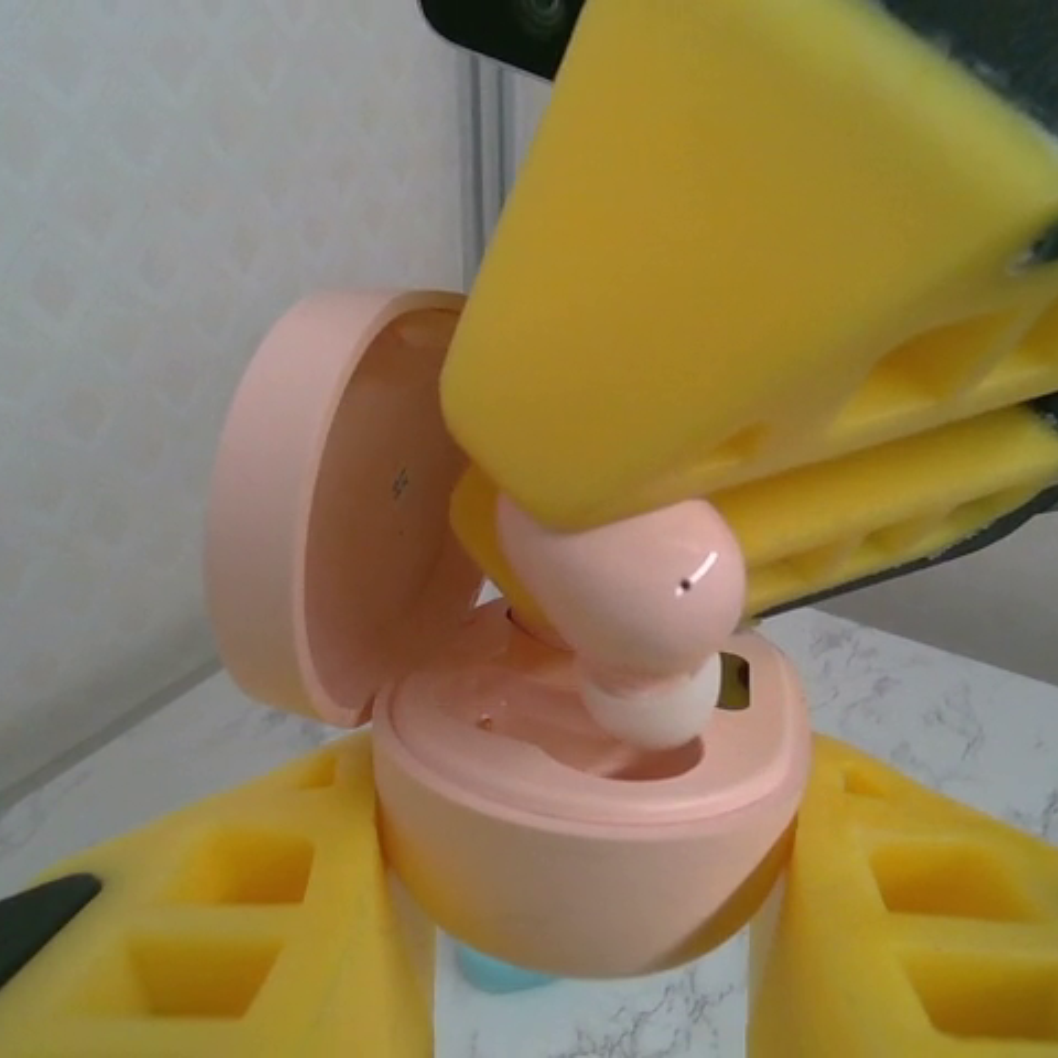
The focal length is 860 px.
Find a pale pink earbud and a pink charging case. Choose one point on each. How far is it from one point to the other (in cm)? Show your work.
Pale pink earbud: at (642, 594), depth ~ 5.8 cm
Pink charging case: at (574, 854), depth ~ 6.1 cm
Offset in the image plane ~ 1.9 cm
Depth offset = 6.1 - 5.8 = 0.3 cm
Distance = sqrt(offset in the image plane**2 + depth offset**2) = sqrt(1.9**2 + 0.3**2) = 1.9 cm
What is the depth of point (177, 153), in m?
0.487
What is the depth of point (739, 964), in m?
0.408
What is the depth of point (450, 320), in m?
0.081
